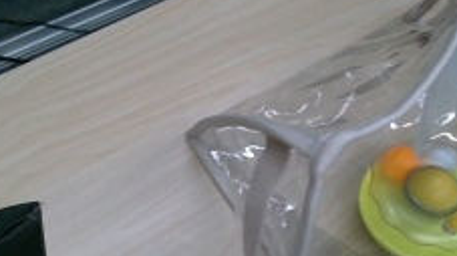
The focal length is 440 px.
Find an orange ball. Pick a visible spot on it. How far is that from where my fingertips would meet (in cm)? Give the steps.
Where the fingertips would meet: at (258, 224), depth ≈ 11.4 cm
Orange ball: at (397, 160), depth ≈ 30.6 cm
Forward = object depth - fingertip depth = 30.6 - 11.4 = 19.2 cm
Right of the fingertips ≈ 11.4 cm
Down from the fingertips ≈ -3.2 cm
Straight-line distance = √(forward² + right² + down²) = √(19.2² + 11.4² + (-3.2)²) = 22.6 cm
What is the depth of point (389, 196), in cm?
30.0
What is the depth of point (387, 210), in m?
0.30
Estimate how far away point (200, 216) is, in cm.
33.4
